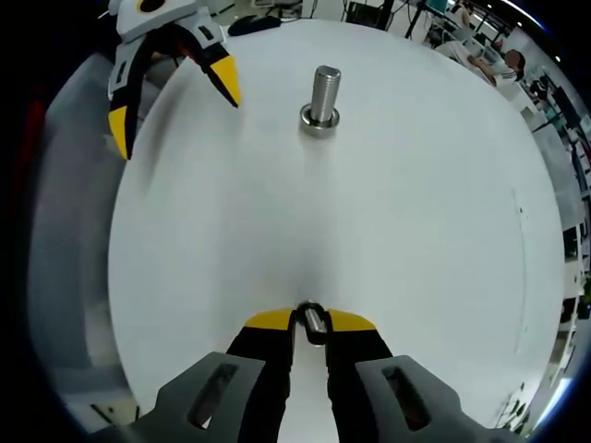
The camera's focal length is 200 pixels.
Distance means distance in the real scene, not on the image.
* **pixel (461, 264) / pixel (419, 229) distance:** 66 mm
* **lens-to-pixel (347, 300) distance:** 137 mm
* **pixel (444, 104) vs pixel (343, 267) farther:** pixel (444, 104)
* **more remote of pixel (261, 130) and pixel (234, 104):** pixel (261, 130)
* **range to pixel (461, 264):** 147 mm
